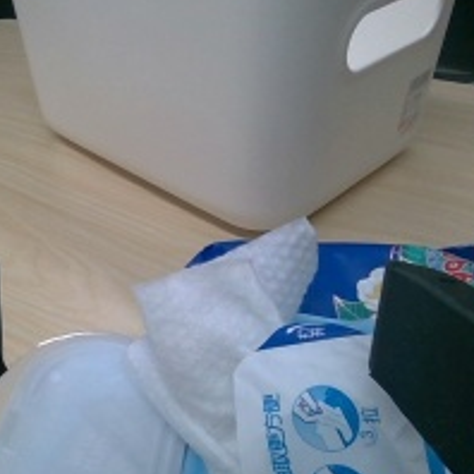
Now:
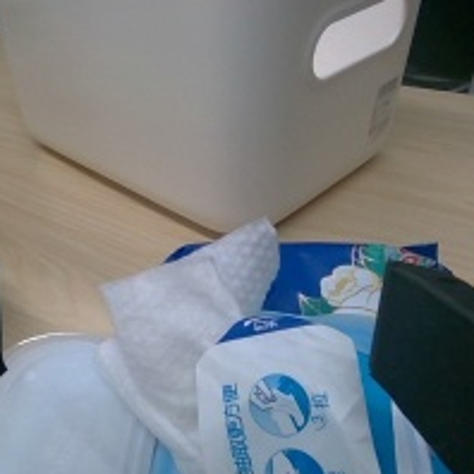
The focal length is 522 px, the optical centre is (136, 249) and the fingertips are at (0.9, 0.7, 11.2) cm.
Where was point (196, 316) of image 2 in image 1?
[233, 321]
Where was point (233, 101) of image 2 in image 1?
[263, 94]
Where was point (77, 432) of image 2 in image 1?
[104, 436]
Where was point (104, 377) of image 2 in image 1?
[132, 379]
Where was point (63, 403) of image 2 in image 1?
[90, 405]
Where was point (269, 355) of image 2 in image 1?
[315, 365]
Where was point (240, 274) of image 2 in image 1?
[278, 276]
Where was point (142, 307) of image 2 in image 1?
[176, 310]
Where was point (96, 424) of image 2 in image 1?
[124, 429]
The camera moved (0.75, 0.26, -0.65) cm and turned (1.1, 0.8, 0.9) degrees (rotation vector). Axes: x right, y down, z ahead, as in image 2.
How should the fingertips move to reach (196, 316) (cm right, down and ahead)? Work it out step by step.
Same point in image 1: (233, 321)
Lens distortion: small
Without the rotation = (233, 321) rotated by (-1.1, -0.8, -0.9) degrees = (227, 330)
Disparity in x = 227 - 196 = 31 px
Pixels from centre = 227 - 136 = 91 px
Depth = (focal length * move right - pixels from centre * move ahead) / disparity = (522 * 0.75 - 91 * (-0.65)) / 31 = (391.5 - (-59.15)) / 31 = 450.65 / 31 = 14.5 cm
Right of the camera = (x - centre x) * depth / focal length = (196 - 136) * 14.5 / 522 = 1.7 cm
Down from the camera = (y - centre y) * depth / focal length = (316 - 249) * 14.5 / 522 = 1.9 cm
Offset = (right, down, depth) - fingertips = (1.7, 1.9, 14.5) - (0.9, 0.7, 11.2) = (0.8, 1.2, 3.3) cm
Between the fingers? no
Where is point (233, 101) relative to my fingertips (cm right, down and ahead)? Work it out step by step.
Same point in image 1: (263, 94)
Lens distortion: small
Without the rotation = (263, 94) rotated by (-1.1, -0.8, -0.9) degrees = (252, 103)
Disparity in x = 252 - 233 = 19 px
Pixels from centre = 252 - 136 = 116 px
Depth = (focal length * move right - pixels from centre * move ahead) / disparity = (522 * 0.75 - 116 * (-0.65)) / 19 = (391.5 - (-75.4)) / 19 = 466.9 / 19 = 24.6 cm
Right of the camera = (x - centre x) * depth / focal length = (233 - 136) * 24.6 / 522 = 4.6 cm
Down from the camera = (y - centre y) * depth / focal length = (101 - 249) * 24.6 / 522 = -7.0 cm
Offset = (right, down, depth) - fingertips = (4.6, -7.0, 24.6) - (0.9, 0.7, 11.2) = (3.7, -7.7, 13.4) cm
Between the fingers? no
